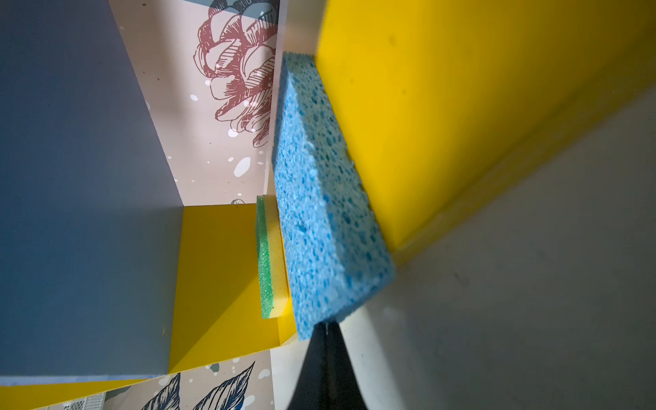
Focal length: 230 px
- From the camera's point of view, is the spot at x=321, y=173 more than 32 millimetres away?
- yes
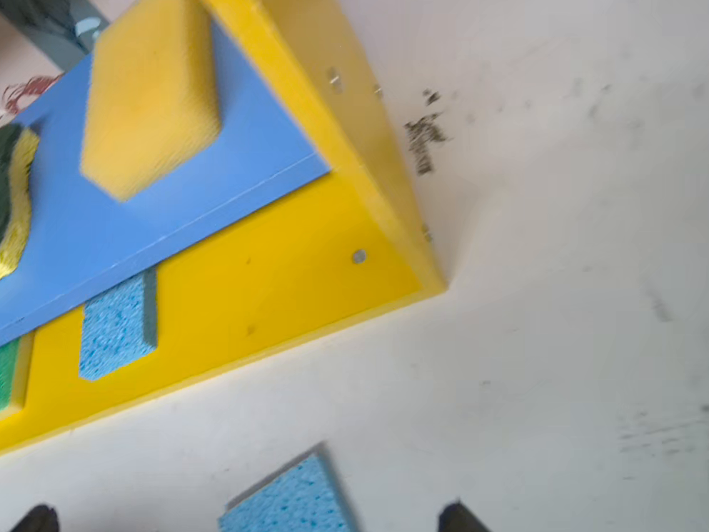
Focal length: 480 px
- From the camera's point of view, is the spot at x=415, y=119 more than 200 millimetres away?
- yes
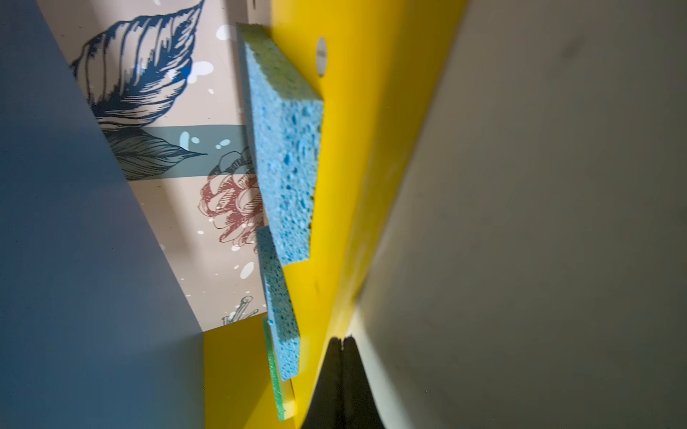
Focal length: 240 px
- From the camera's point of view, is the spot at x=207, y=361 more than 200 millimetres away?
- yes
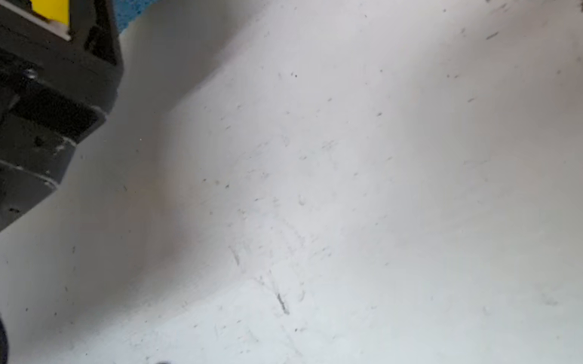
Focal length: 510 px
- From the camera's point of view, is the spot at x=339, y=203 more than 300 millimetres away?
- no
